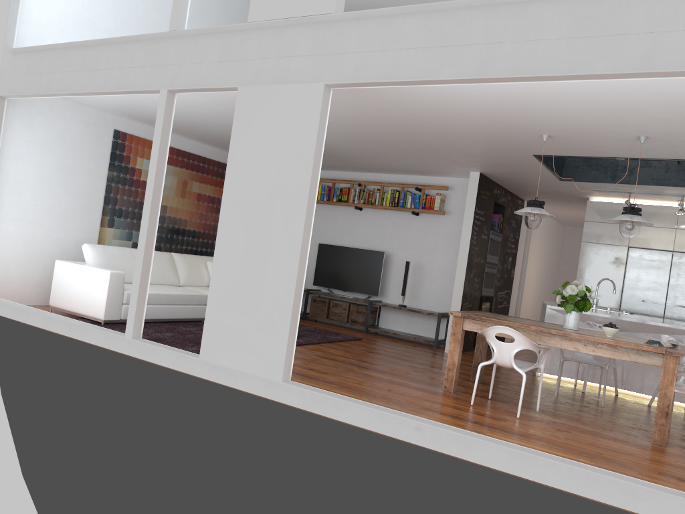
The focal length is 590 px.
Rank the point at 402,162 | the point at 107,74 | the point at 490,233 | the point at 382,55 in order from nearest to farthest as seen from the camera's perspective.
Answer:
the point at 382,55 → the point at 107,74 → the point at 402,162 → the point at 490,233

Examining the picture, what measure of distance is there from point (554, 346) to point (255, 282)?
259cm

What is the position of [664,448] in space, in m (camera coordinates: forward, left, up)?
(4.47, -2.43, -1.45)

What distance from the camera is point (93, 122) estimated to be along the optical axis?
7465mm

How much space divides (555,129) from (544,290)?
764 cm

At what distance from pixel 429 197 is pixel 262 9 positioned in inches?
192

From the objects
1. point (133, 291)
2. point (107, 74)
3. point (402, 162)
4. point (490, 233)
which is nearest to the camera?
point (133, 291)

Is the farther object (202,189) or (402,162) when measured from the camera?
(202,189)

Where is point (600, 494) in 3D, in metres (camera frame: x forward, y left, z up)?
(3.13, -1.36, -1.25)

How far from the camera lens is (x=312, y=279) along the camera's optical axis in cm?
1002

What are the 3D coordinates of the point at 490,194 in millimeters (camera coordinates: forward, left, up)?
(8581, -2143, 905)

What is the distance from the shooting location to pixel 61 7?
6.93 m

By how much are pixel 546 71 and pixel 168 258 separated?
5.67 metres

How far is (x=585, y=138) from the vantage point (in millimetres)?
5553

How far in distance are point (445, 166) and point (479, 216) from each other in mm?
868

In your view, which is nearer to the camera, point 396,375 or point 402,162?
point 396,375

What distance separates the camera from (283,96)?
169 inches

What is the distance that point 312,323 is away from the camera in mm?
9282

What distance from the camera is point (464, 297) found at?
8162mm

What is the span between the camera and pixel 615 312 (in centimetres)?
716

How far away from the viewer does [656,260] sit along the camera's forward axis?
27.2 ft

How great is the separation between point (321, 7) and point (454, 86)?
1164 mm

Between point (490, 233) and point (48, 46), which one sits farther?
point (490, 233)
